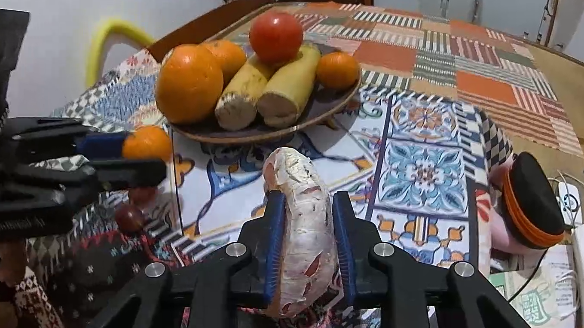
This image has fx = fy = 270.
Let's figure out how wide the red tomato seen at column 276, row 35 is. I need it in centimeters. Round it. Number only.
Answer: 5
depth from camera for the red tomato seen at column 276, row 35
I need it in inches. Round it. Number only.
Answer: 9
